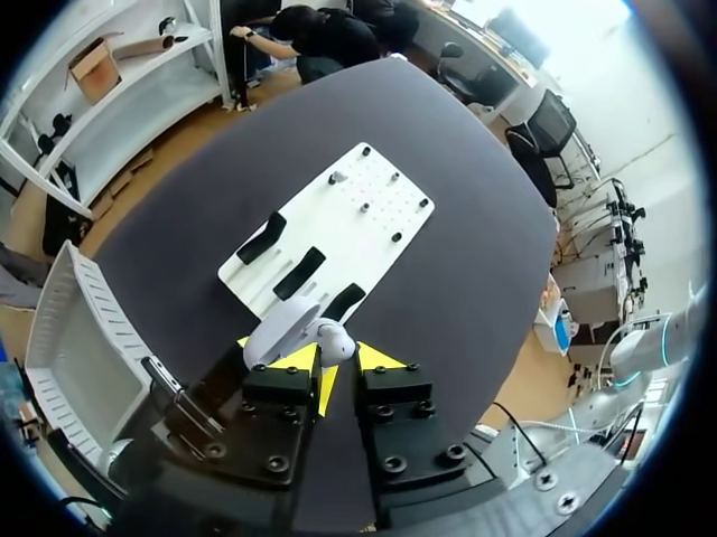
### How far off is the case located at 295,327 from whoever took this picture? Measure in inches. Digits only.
4.1

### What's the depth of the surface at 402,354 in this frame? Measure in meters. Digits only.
0.297

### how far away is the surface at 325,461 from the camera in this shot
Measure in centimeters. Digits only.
23.7

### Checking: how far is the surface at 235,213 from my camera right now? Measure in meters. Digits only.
0.288

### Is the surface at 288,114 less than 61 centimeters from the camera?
Yes

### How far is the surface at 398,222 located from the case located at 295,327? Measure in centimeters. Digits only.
26.6

